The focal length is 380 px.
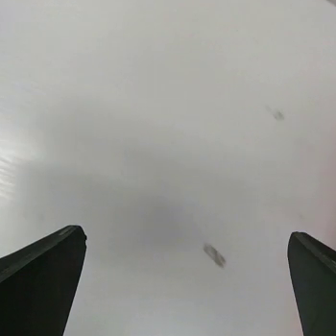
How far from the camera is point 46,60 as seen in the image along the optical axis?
1.110 ft

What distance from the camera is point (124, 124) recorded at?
0.358 metres

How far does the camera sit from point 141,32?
14.24 inches

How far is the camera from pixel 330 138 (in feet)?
1.405

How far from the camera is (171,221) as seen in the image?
37.4 cm

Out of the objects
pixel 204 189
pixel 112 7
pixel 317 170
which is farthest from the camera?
pixel 317 170

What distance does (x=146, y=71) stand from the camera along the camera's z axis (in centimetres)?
36.4

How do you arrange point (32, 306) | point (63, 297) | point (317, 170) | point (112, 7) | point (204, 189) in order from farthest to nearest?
point (317, 170)
point (204, 189)
point (112, 7)
point (63, 297)
point (32, 306)

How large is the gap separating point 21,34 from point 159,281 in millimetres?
253

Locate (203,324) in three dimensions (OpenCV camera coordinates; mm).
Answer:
(38, 164, 385)

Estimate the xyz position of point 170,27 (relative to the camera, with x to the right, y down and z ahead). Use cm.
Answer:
(0.3, -13.4, 37.0)

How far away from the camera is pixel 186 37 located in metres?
0.375

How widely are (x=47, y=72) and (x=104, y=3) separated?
8.1 centimetres

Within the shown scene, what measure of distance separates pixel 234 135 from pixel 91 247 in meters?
0.181

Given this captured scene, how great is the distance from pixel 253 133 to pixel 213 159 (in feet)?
0.173

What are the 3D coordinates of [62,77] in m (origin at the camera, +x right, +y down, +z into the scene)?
(-0.091, -0.078, 0.342)

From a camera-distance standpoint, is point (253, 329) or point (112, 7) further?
point (253, 329)

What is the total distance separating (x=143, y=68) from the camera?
1.191 feet

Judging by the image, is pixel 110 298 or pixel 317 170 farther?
pixel 317 170

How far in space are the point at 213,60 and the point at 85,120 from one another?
14.0 centimetres

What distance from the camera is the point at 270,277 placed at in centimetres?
40.8

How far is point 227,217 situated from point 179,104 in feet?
0.412

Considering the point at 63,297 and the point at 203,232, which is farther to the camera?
the point at 203,232
